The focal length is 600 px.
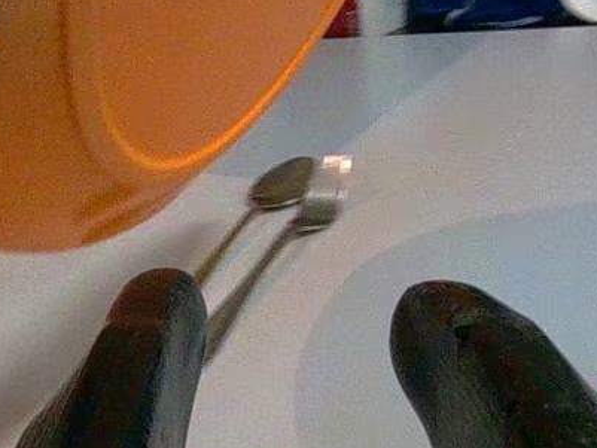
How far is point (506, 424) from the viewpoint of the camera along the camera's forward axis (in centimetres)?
6.7

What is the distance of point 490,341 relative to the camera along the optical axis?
0.252 ft

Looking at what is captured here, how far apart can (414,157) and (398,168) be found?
0.02 meters

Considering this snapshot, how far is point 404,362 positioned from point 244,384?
153mm

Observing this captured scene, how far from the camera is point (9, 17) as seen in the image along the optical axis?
9.4 cm

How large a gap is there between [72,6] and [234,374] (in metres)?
0.18

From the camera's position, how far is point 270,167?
43.1 cm

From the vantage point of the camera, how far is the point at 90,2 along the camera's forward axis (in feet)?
0.34

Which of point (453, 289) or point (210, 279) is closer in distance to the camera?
point (453, 289)

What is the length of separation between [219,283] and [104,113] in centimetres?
18.5

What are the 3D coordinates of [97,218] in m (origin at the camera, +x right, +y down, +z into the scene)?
(-0.054, -0.002, 0.160)

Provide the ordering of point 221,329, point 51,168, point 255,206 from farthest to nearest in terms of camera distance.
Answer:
point 255,206, point 221,329, point 51,168

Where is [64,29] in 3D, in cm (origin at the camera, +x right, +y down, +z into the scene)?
(-4.0, -3.3, 10.2)

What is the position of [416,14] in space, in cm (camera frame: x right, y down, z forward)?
(15.4, -27.6, 83.6)

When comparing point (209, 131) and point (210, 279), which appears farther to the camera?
point (210, 279)

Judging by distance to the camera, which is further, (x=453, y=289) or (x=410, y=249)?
(x=410, y=249)

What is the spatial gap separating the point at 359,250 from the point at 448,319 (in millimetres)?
233

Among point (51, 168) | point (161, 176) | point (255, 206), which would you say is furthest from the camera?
point (255, 206)

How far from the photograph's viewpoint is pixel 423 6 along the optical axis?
825mm

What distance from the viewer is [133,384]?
0.07 meters

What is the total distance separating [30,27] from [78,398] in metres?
0.06

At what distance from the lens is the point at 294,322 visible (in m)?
0.28

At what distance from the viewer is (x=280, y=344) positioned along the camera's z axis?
26.2 cm
